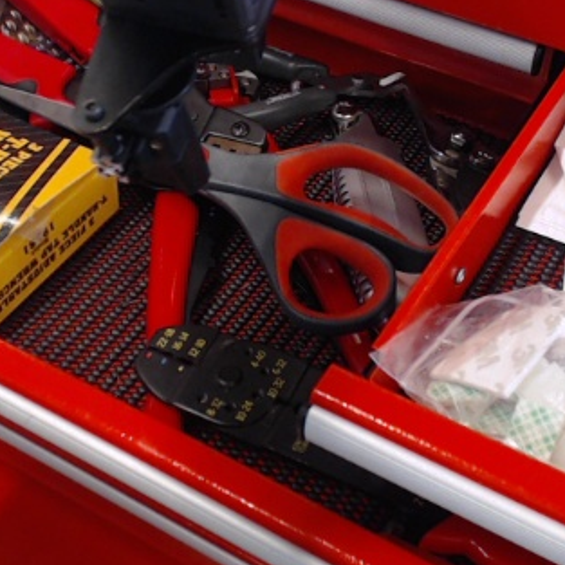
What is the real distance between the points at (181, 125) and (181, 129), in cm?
0.1
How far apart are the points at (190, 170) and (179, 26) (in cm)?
4.7
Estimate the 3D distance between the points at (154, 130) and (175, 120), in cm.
0.7
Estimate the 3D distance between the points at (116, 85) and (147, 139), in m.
0.02
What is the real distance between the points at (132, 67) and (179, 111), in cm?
2.1
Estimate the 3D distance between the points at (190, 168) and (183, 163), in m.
0.009
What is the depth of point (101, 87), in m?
0.30
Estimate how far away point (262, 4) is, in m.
0.29
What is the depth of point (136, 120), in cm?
30.3
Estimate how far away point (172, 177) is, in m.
0.32
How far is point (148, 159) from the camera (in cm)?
31.5
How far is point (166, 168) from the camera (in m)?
0.32
